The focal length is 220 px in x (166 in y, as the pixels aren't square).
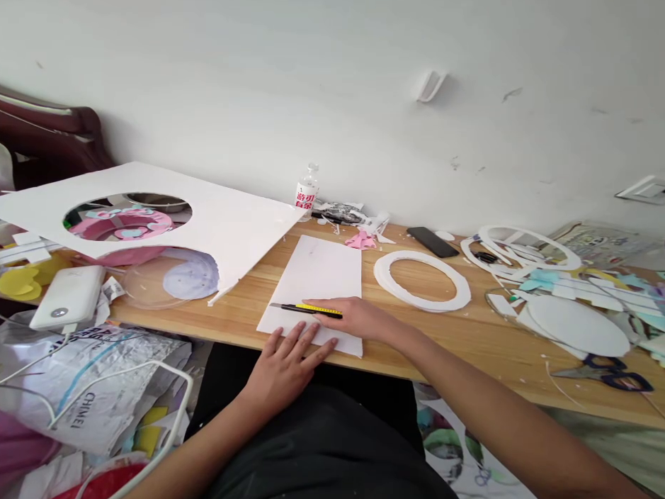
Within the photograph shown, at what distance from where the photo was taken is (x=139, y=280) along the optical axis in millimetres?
381

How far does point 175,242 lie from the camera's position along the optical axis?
0.410m

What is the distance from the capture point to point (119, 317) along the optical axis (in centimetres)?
33.1

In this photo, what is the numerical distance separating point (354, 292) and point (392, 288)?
0.093m

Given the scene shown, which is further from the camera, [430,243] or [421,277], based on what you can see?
[430,243]

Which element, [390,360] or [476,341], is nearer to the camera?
[390,360]

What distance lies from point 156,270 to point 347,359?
1.397 ft

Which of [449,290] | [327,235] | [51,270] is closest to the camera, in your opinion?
[51,270]

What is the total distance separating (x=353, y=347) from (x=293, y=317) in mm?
120

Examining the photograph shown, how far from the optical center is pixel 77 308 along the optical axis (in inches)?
11.69

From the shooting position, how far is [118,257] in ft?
1.248

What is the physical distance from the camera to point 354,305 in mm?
357

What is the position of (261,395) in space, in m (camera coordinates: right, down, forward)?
(-0.099, 0.269, 0.301)

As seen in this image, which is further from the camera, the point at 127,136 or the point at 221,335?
the point at 127,136

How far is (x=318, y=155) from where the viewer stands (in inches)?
23.37

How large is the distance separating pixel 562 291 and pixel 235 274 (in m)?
0.752

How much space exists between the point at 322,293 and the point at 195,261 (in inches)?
11.28

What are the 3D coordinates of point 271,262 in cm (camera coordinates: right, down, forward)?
(-14.5, 4.1, 51.5)

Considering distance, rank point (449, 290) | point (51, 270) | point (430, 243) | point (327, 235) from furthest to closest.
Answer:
point (430, 243) > point (327, 235) > point (449, 290) > point (51, 270)

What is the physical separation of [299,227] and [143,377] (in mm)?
797

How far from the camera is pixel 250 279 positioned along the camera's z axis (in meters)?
0.461

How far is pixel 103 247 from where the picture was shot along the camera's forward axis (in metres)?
0.349

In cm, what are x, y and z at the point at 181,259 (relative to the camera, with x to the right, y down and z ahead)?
(-32.8, 2.9, 44.2)
